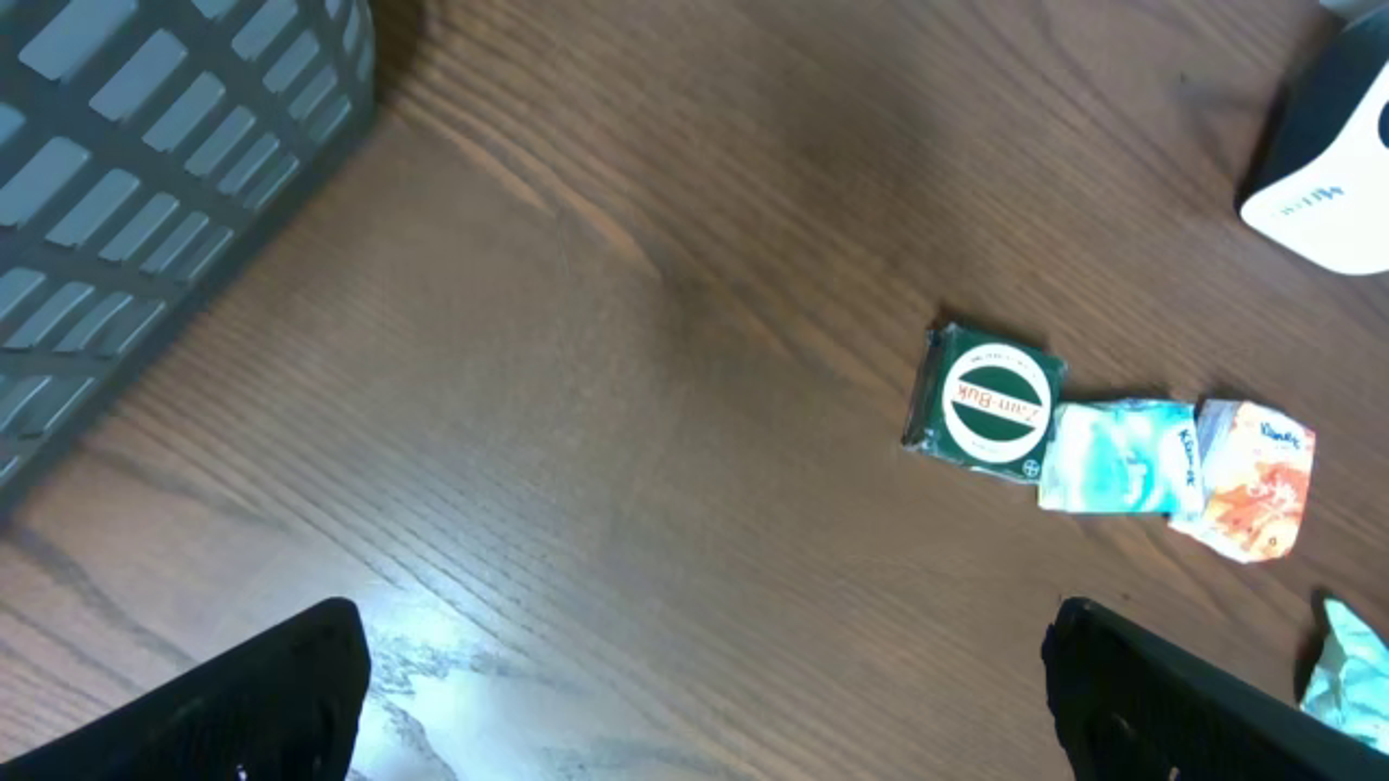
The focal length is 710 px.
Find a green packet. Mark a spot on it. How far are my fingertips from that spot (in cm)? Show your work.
Where the fingertips would meet: pixel (693, 641), depth ~ 9.5 cm
Green packet: pixel (986, 391), depth ~ 33.0 cm
Ahead = object depth - fingertip depth = 33.0 - 9.5 = 23.5 cm
Right of the fingertips ~ 13.5 cm
Down from the fingertips ~ -3.4 cm
Distance = sqrt(ahead**2 + right**2 + down**2) = sqrt(23.5**2 + 13.5**2 + (-3.4)**2) = 27.3 cm
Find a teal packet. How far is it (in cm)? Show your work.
Pixel: (1120, 467)
Edge pixels: (1047, 456), (1199, 456)
Apparent span = 1199 - 1047 = 152 px
Real span ~ 7.6 cm
Depth = focal length * real span / apparent span = 710 * 7.6 / 152 = 35.5 cm
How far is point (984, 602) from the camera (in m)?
0.349
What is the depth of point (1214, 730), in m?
0.065
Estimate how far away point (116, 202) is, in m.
0.203
